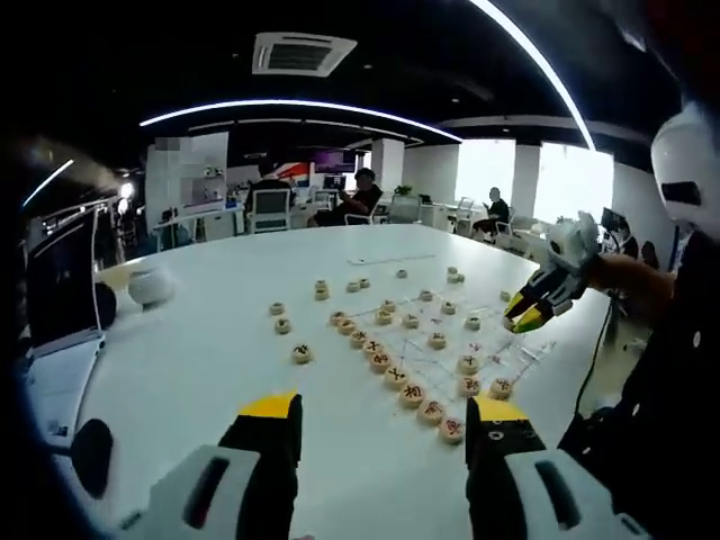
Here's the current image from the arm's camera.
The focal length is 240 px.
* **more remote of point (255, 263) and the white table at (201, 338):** Point (255, 263)
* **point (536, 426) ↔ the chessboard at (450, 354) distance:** 15.4 cm
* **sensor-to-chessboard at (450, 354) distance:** 30.5 cm
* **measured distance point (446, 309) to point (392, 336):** 12.8 cm
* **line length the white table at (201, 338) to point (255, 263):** 35.2 cm
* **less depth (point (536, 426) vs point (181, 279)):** Point (536, 426)
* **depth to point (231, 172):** 450.7 cm
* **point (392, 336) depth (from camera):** 33.9 cm
